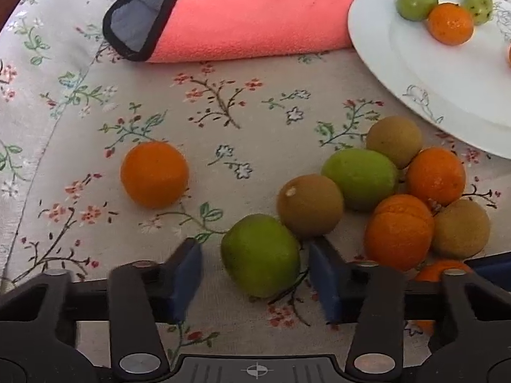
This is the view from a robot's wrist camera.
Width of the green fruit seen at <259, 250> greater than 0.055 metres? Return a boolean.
false
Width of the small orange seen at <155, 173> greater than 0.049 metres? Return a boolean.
false
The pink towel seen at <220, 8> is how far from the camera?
~0.248 metres
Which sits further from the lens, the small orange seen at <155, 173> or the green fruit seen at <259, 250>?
the small orange
